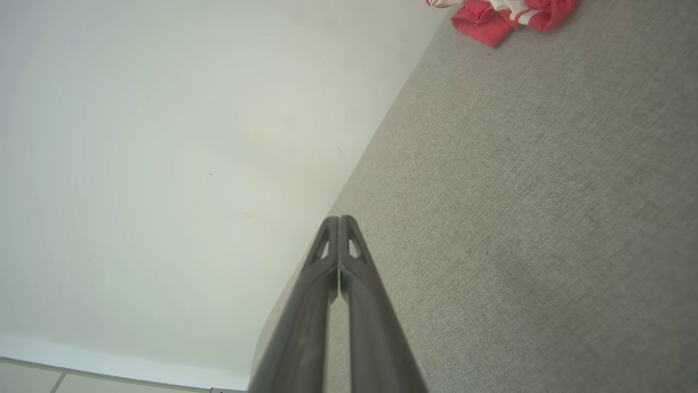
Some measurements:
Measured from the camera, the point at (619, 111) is 0.139 metres away.
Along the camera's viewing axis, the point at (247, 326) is 0.904 metres out.
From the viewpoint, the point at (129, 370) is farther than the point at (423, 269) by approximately 0.786 metres.
